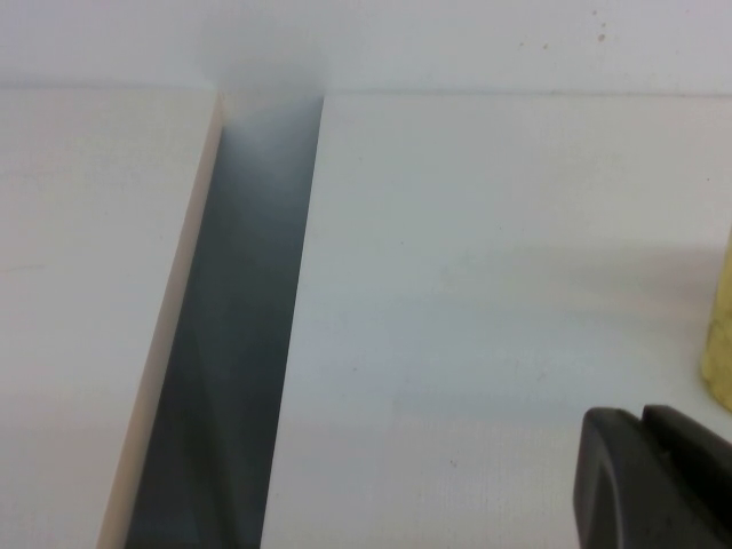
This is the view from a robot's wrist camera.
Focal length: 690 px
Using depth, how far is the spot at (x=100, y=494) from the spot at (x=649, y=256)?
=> 31.9 centimetres
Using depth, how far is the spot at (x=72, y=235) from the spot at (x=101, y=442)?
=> 16.7 centimetres
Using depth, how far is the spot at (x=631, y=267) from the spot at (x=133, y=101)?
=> 40.1 centimetres
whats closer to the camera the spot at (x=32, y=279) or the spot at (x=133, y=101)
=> The spot at (x=32, y=279)
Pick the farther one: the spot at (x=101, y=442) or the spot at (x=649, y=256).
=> The spot at (x=649, y=256)
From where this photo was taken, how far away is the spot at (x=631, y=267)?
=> 40.1 centimetres
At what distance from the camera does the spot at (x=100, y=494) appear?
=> 28.3 centimetres
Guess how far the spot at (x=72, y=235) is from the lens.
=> 42.3 centimetres
